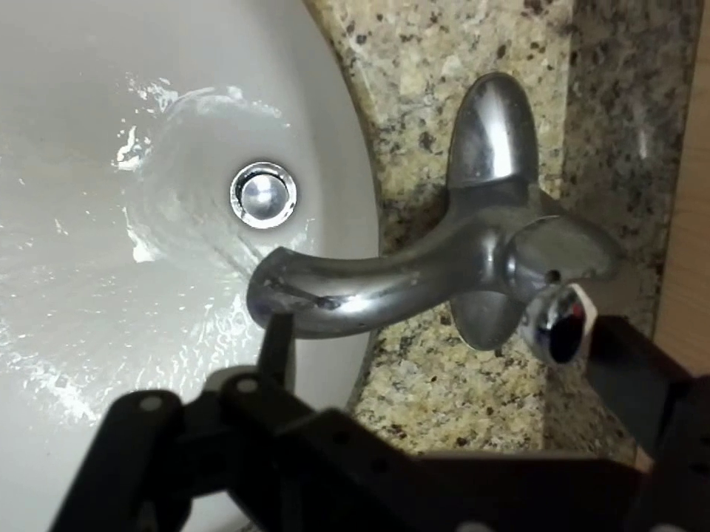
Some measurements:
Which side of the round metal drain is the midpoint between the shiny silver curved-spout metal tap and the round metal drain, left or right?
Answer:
right
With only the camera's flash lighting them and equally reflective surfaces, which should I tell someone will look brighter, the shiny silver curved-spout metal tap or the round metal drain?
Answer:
the shiny silver curved-spout metal tap
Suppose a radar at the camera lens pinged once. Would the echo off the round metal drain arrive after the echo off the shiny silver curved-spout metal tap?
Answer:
yes
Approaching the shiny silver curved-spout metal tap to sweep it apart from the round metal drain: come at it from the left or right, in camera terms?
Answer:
left
